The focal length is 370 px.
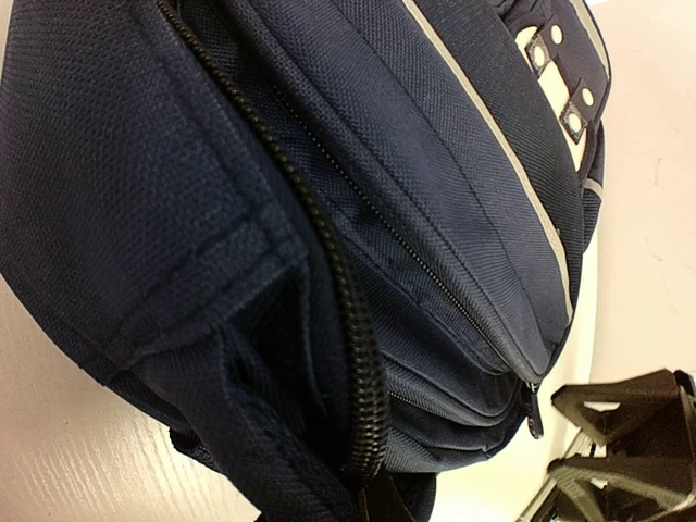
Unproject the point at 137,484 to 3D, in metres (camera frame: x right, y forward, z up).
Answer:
(-0.075, 0.106, -0.086)

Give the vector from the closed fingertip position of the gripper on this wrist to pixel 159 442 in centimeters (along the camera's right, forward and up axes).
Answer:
(-6.6, 1.9, -1.7)

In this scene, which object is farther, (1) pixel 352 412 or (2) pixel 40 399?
(2) pixel 40 399

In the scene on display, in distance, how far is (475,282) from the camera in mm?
98

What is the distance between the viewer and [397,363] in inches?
3.65

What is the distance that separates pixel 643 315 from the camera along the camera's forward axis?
0.458 m

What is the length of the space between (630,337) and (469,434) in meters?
0.563

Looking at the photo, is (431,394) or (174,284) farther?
(431,394)

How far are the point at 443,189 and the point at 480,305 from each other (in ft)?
0.119

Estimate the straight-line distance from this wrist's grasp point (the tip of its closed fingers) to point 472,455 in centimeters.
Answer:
7.4

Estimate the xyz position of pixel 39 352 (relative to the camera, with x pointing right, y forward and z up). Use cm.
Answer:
(-9.5, 8.9, -3.1)

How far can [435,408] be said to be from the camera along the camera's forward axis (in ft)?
0.352

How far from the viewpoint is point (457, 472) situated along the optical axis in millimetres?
243

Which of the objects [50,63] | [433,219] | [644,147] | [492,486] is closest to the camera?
[50,63]

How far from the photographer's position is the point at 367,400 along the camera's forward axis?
63mm

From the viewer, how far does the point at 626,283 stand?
479 mm

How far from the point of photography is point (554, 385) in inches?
14.90

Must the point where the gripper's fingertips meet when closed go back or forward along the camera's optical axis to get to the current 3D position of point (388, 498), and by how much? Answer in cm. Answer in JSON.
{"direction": "back", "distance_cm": 3.3}

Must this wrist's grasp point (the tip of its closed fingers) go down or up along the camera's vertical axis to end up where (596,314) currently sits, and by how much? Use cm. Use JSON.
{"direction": "down", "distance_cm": 5.1}

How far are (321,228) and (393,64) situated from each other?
1.80 inches

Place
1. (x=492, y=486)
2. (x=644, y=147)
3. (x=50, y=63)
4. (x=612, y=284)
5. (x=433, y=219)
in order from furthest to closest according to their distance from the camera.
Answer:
(x=612, y=284)
(x=644, y=147)
(x=492, y=486)
(x=433, y=219)
(x=50, y=63)

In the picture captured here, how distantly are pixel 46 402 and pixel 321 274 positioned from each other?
4.21 inches

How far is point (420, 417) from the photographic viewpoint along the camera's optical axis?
109 mm

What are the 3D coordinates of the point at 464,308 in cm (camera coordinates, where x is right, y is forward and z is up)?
(3.5, 9.9, -1.5)

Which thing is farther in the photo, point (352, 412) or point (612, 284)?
point (612, 284)

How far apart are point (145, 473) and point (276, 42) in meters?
0.144

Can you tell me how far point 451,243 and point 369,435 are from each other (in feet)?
0.166
